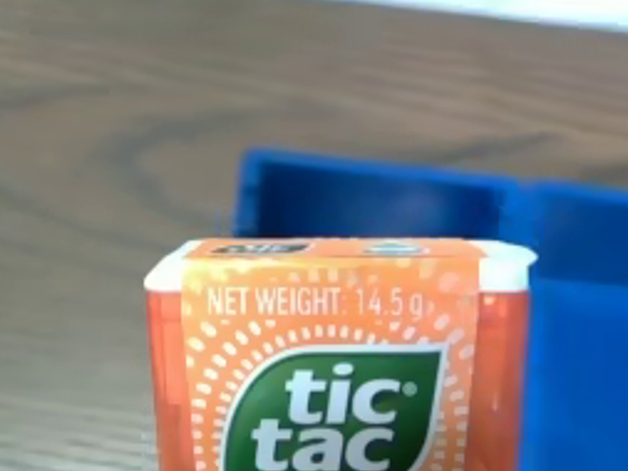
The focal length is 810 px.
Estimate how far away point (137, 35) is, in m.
0.39
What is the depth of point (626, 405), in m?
0.34
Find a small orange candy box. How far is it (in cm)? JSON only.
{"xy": [336, 343], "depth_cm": 7.2}
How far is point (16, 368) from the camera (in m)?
0.34
